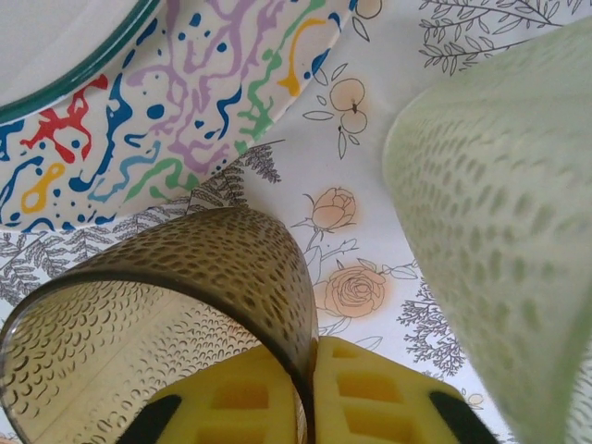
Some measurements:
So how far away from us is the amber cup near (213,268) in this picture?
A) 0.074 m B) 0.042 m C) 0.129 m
A
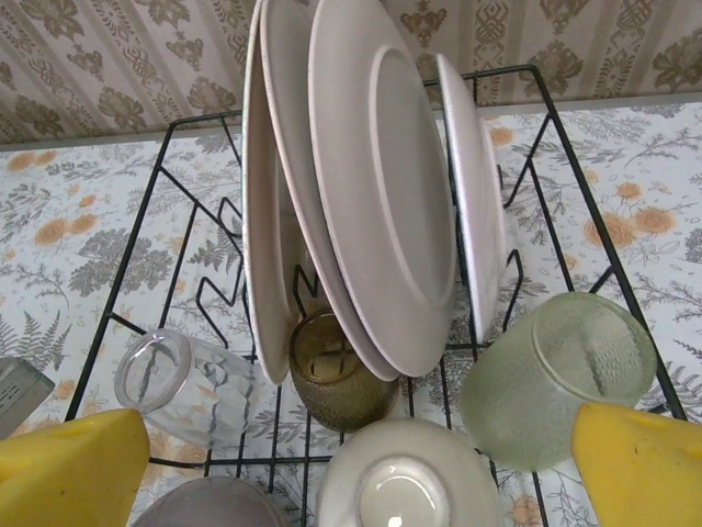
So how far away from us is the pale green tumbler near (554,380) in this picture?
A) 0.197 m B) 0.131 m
A
